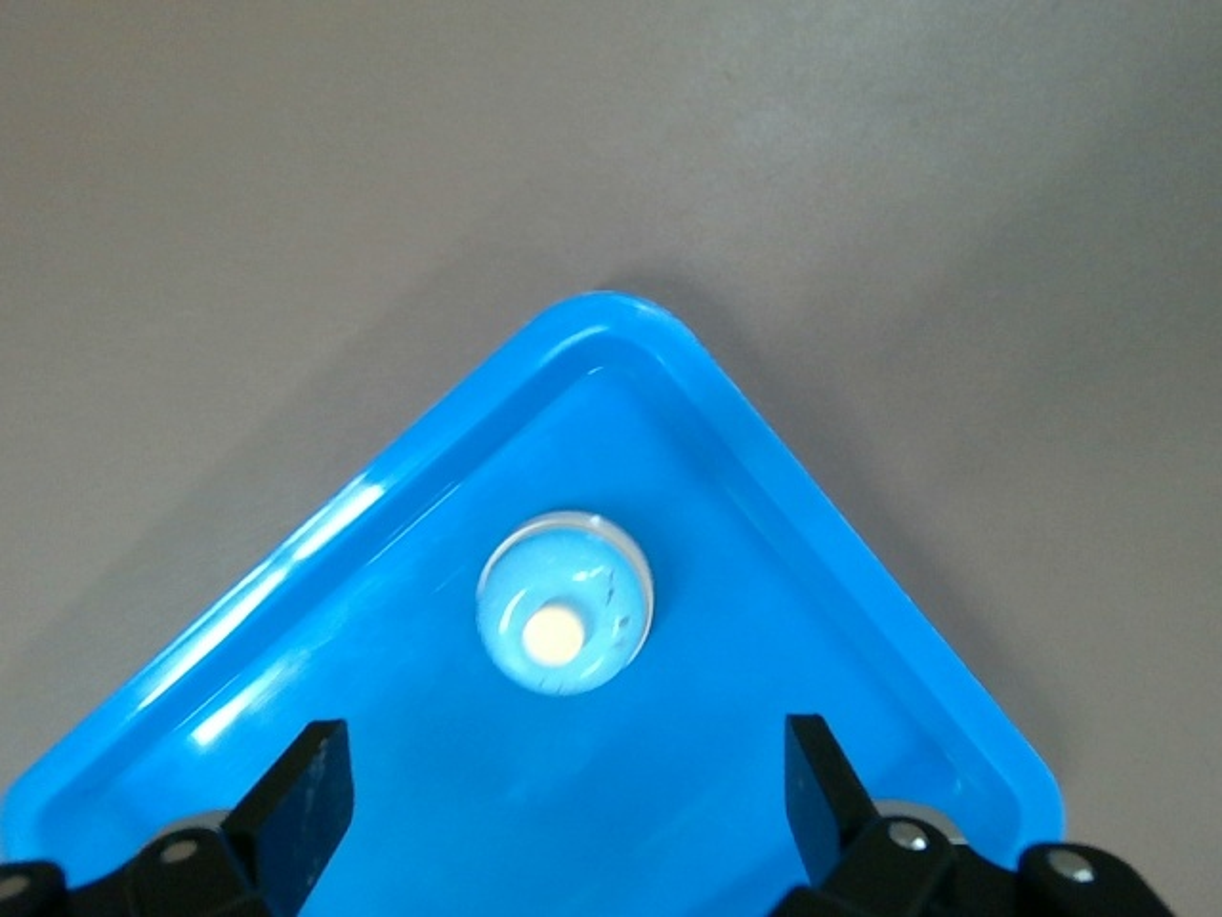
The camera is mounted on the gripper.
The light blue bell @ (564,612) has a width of 6.0 centimetres.
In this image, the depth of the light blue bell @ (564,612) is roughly 23.9 centimetres.
